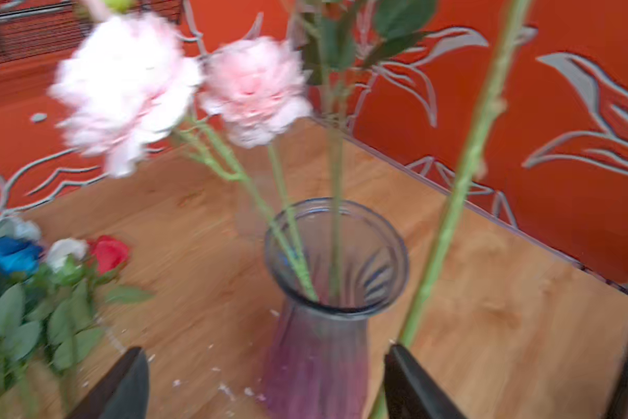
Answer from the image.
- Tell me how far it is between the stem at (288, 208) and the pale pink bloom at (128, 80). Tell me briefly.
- Straight line: 15.0 centimeters.
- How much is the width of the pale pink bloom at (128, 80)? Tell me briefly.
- 6.9 centimeters, roughly.
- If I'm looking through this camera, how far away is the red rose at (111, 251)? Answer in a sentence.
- The depth is 47.8 centimeters.
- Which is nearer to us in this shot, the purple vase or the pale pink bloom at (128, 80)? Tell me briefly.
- The pale pink bloom, I think.
